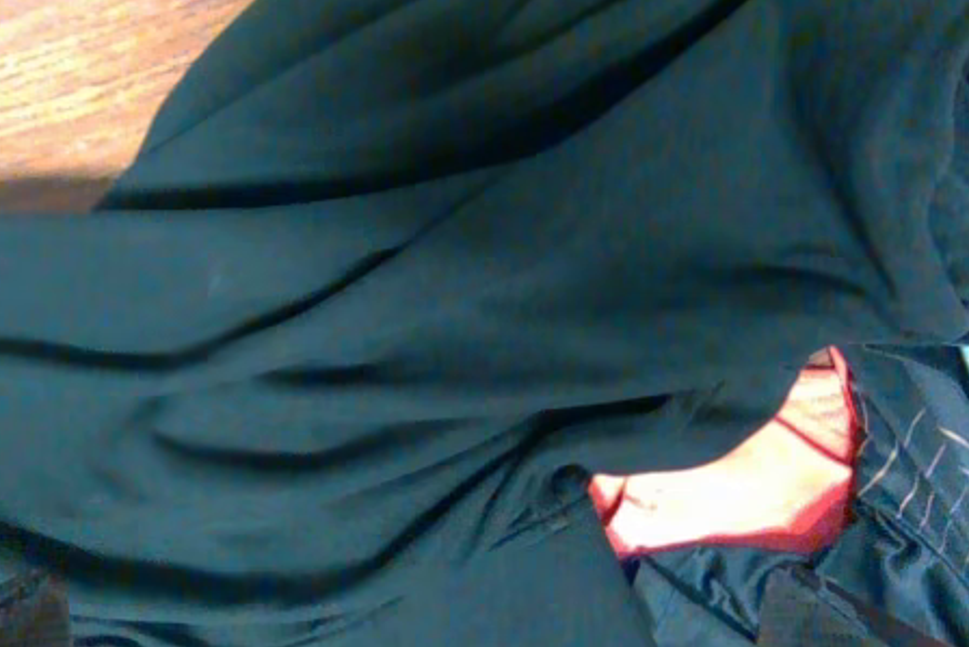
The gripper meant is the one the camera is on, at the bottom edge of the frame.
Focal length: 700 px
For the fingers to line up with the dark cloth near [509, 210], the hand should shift 38 millimeters to the right.
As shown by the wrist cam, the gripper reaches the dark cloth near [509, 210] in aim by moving up.
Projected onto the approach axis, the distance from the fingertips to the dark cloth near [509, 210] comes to 207 millimeters.
